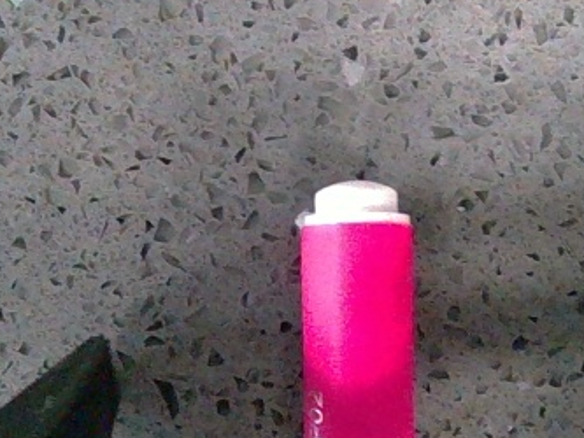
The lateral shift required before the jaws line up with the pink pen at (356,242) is 0.2 cm to the left.
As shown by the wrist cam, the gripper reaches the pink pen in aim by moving up.
